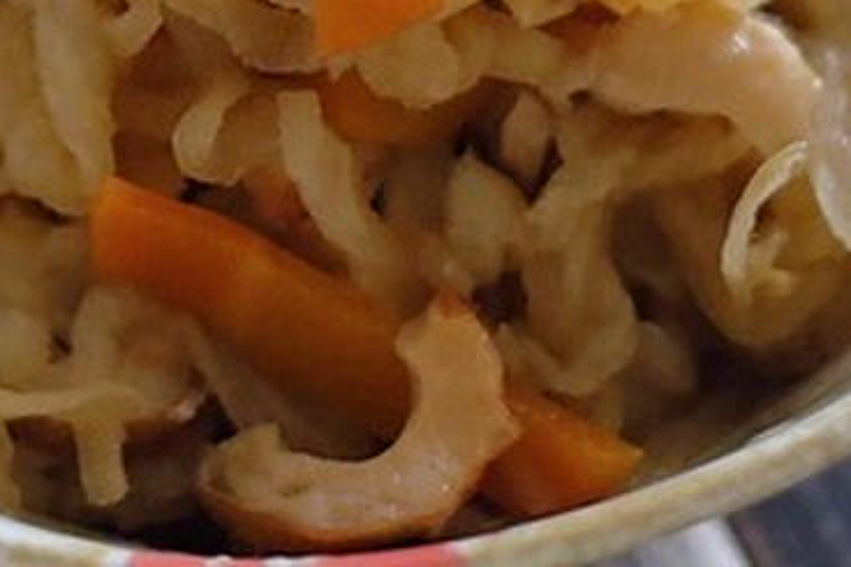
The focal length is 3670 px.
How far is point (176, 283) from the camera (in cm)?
26.6
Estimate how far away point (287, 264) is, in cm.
26.4
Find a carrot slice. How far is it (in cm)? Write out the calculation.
Pixel: (331, 339)
Edges: (95, 209), (609, 491)
Apparent span = sqrt((609 - 95)**2 + (491 - 209)**2) = 586 px
True span ~ 4.2 cm
Depth = focal length * true span / apparent span = 3670 * 4.2 / 586 = 26.3 cm
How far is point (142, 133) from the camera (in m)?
0.272
